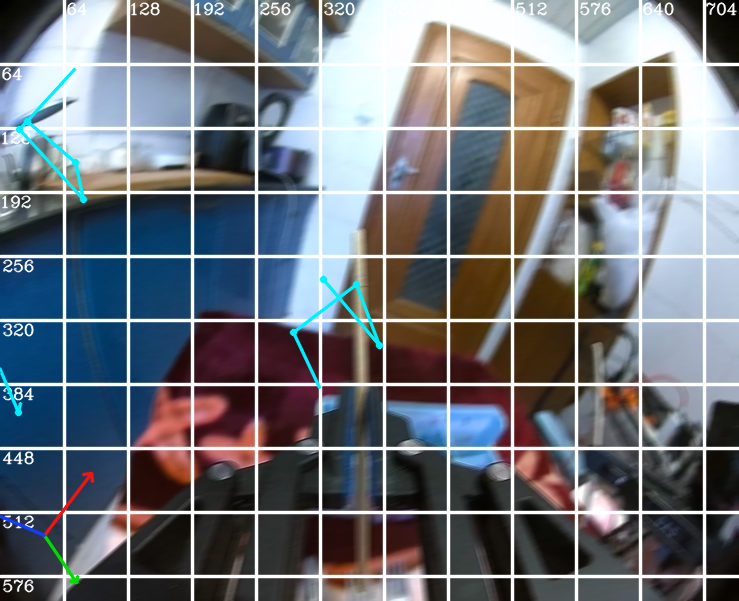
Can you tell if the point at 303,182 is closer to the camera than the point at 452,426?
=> no
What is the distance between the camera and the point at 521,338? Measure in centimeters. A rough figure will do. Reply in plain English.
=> Around 118 centimetres.
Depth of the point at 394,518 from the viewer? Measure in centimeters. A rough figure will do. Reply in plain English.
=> About 24 centimetres.
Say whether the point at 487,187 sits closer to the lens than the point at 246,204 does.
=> no
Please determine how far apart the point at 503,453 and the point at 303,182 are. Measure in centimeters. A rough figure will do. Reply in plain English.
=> About 142 centimetres.
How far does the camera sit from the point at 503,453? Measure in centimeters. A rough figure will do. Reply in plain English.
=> About 36 centimetres from the camera.
